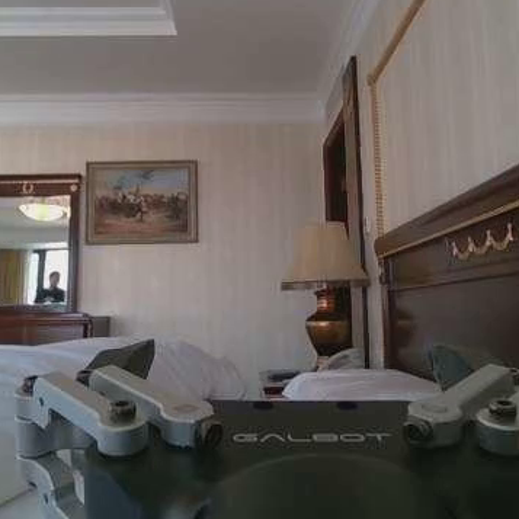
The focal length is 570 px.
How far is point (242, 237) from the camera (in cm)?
407.6
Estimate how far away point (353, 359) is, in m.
2.388
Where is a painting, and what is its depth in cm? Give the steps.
Location: (143, 201)
Endpoints: (89, 202), (195, 202)
Apparent size = 195 − 89 = 106 px
Actual size ≈ 75.6 cm
Depth = focal length × actual size ÷ apparent size = 570 × 75.6 ÷ 106 = 406.5 cm
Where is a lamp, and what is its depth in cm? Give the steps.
Location: (326, 263)
Endpoints: (301, 232), (349, 334)
Apparent size = √((349 − 301)² + (334 − 232)²) = 113 px
Actual size ≈ 53.9 cm
Depth = focal length × actual size ÷ apparent size = 570 × 53.9 ÷ 113 = 271.9 cm
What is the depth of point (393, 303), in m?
2.218
